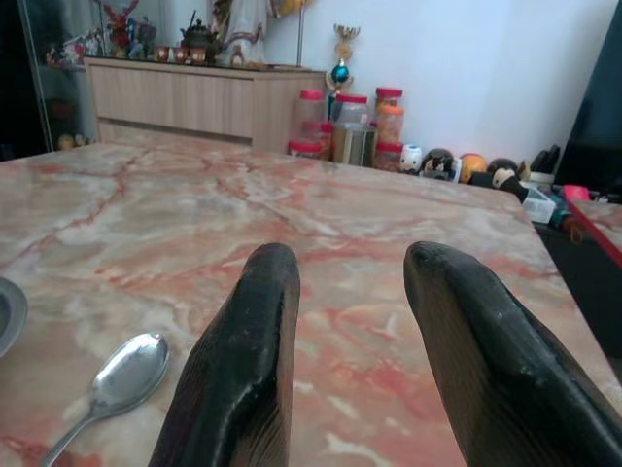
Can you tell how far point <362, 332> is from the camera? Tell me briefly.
The range from the camera to point <362, 332> is 0.328 metres.
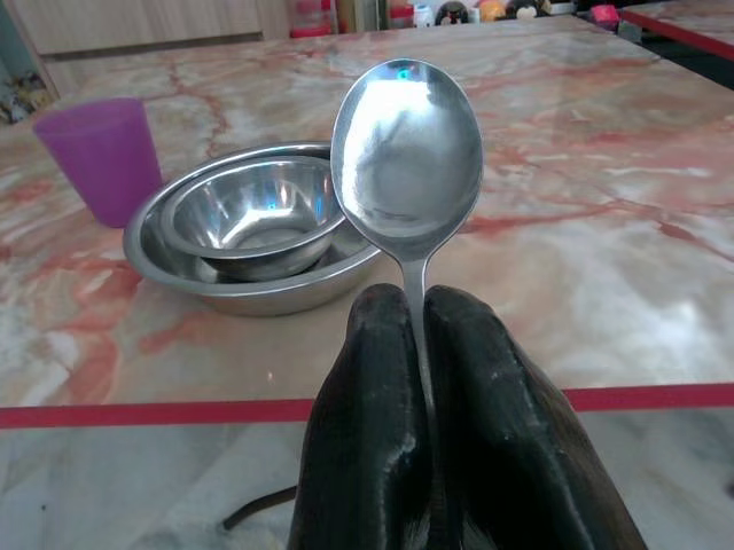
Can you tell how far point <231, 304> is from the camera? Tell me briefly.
The range from the camera to point <231, 304> is 0.230 metres.
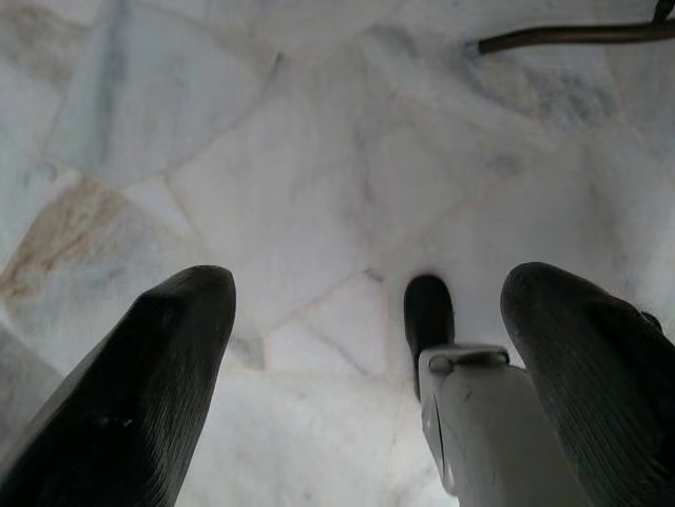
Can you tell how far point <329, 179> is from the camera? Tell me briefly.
The range from the camera to point <329, 179> is 0.694 metres.
